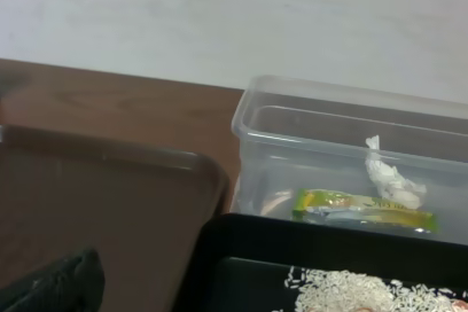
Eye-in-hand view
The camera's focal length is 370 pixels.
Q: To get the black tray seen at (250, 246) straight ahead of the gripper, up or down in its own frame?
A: down
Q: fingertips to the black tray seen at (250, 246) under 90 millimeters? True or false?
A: false
